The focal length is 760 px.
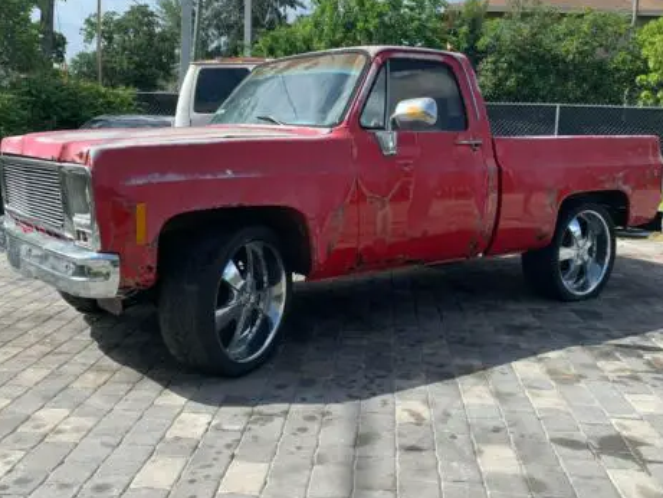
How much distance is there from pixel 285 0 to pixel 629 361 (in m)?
53.1

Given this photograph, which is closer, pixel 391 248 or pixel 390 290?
pixel 391 248

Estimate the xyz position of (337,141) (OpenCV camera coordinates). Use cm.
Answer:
(4, -66, 468)

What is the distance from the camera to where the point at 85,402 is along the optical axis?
415 centimetres

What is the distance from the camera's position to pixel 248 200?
14.0 feet

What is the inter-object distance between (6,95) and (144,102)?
5835mm

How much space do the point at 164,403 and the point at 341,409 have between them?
37.3 inches

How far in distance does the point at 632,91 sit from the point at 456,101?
65.8 ft

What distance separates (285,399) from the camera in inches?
166

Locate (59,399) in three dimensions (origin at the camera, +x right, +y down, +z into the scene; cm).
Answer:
(-146, 81, 419)

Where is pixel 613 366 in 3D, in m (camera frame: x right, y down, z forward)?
(1.78, 0.74, 4.85)

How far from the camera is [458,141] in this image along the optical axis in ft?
17.6

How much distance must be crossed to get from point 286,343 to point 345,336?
45 cm

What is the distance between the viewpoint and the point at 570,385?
4.49 metres

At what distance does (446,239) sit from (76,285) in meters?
2.55

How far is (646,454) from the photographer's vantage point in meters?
3.60

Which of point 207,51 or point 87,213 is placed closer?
point 87,213

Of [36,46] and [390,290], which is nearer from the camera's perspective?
[390,290]

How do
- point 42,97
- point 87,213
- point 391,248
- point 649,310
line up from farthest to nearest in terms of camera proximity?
point 42,97 > point 649,310 > point 391,248 > point 87,213

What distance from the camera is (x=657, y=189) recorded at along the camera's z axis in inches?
269

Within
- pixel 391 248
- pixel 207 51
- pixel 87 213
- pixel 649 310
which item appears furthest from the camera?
pixel 207 51

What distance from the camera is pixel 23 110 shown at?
440 inches

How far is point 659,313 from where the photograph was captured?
6243 mm
